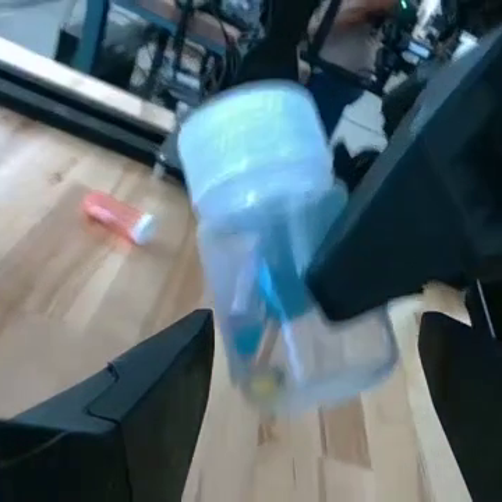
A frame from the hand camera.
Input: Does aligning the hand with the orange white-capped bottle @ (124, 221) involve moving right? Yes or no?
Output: No.
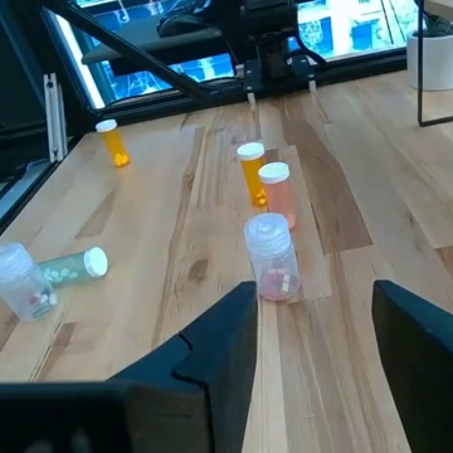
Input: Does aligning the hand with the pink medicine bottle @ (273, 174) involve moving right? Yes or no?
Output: No.
